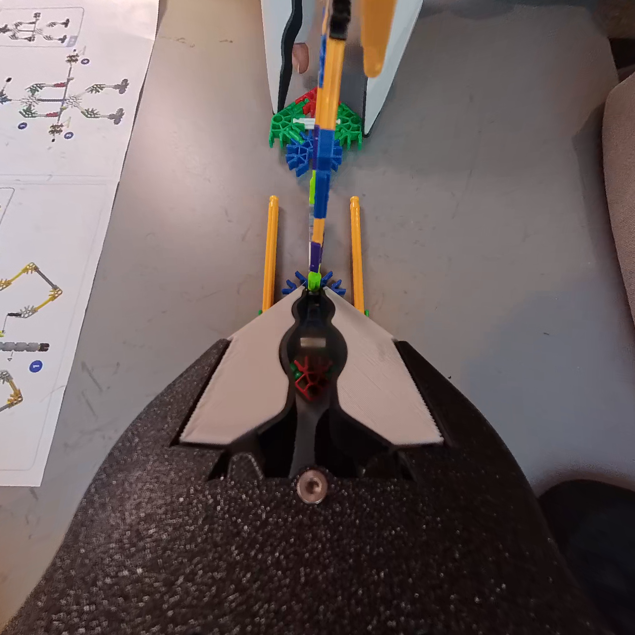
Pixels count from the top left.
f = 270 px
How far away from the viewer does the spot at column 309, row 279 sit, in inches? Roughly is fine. about 5 inches
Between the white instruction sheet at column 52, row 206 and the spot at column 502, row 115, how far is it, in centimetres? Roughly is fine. about 33 centimetres
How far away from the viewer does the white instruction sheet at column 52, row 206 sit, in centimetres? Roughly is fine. about 18 centimetres
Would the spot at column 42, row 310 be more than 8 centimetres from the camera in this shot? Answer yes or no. yes
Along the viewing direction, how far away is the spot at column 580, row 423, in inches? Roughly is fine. about 6 inches
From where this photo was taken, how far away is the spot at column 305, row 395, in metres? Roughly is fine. about 0.15 metres
